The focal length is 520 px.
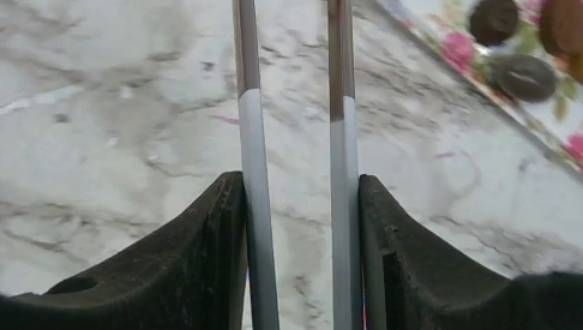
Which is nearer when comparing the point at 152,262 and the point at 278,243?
the point at 152,262

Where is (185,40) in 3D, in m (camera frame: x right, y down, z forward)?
(-0.057, -0.068, 0.280)

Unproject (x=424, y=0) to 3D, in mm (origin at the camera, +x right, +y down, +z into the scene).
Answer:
(74, -91, 279)

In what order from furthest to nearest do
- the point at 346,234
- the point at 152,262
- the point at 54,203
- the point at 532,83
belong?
1. the point at 54,203
2. the point at 532,83
3. the point at 346,234
4. the point at 152,262

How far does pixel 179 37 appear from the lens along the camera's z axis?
0.280 meters

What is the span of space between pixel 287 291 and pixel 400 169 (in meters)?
0.097

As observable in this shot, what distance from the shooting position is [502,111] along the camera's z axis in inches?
11.73

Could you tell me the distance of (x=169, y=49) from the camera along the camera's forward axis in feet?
0.922

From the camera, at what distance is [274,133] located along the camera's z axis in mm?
294

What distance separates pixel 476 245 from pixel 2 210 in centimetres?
27.2

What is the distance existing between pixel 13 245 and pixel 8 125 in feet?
0.220

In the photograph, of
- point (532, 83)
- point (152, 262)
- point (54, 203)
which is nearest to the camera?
point (152, 262)

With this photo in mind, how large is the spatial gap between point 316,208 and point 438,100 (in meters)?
0.094

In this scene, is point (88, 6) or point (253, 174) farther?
point (88, 6)

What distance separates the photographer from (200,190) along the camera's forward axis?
299 mm

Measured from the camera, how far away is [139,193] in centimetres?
29.8

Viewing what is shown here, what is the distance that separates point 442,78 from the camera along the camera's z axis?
292 millimetres

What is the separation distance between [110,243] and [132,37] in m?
0.115

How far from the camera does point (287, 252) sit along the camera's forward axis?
310mm

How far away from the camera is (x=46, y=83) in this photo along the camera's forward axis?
11.09 inches

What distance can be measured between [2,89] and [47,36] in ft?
0.121

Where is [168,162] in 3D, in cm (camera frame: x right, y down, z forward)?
(-6.8, -0.2, 29.4)

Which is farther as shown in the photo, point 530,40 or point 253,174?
point 530,40
